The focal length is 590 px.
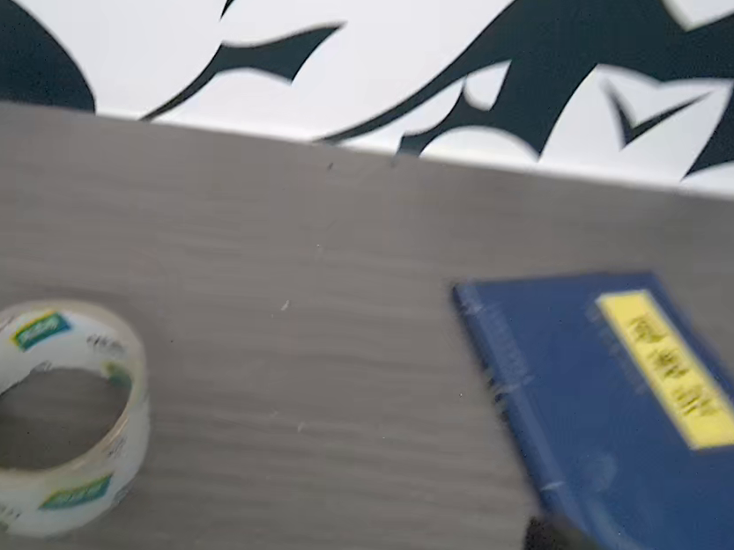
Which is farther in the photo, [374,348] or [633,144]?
[633,144]

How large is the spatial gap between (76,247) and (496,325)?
258mm

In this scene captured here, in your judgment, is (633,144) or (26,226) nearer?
(26,226)

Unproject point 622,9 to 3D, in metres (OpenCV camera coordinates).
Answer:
(0.177, -0.181, 0.461)

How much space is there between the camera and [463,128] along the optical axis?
51.5 cm

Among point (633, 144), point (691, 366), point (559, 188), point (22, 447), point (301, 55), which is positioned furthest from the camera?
point (633, 144)

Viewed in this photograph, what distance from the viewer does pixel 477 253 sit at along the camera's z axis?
1.406 ft

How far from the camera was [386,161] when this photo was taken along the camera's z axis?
0.473 meters

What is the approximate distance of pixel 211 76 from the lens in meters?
0.453

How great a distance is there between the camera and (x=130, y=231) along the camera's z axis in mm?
362

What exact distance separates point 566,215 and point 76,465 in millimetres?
382

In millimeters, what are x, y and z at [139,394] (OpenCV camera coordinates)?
(-99, 49, 248)

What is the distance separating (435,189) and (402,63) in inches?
3.81

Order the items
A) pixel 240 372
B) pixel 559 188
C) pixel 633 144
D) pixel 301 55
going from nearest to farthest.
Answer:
pixel 240 372
pixel 301 55
pixel 559 188
pixel 633 144

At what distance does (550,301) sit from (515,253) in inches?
2.05

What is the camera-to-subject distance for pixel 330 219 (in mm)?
416

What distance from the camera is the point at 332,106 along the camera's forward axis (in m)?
0.485

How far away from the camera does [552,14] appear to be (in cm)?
45.7

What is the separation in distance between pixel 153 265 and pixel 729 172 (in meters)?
0.486

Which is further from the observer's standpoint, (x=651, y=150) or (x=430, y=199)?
(x=651, y=150)

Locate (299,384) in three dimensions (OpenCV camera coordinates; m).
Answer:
(-0.039, 0.054, 0.326)

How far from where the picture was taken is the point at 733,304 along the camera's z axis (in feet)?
1.497

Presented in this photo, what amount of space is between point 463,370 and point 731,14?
32.3 cm
